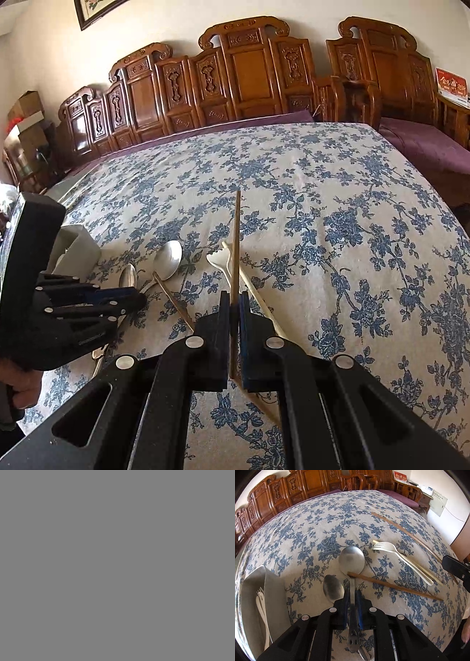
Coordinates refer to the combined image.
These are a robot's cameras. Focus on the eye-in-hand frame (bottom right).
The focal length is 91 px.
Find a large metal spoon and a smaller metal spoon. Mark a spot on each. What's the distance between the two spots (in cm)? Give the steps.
Large metal spoon: pixel (351, 559), depth ~ 14.6 cm
Smaller metal spoon: pixel (332, 587), depth ~ 13.1 cm
Difference in the image plane ~ 5.1 cm
Depth difference = 14.6 - 13.1 = 1.5 cm
Straight-line distance = sqrt(difference in the image plane**2 + depth difference**2) = sqrt(5.1**2 + 1.5**2) = 5.3 cm
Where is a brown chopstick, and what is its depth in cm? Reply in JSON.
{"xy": [395, 586], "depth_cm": 13.2}
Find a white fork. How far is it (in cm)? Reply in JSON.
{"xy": [401, 558], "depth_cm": 14.3}
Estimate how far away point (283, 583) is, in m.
0.134
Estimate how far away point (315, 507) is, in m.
0.286
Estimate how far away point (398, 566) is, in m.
0.151
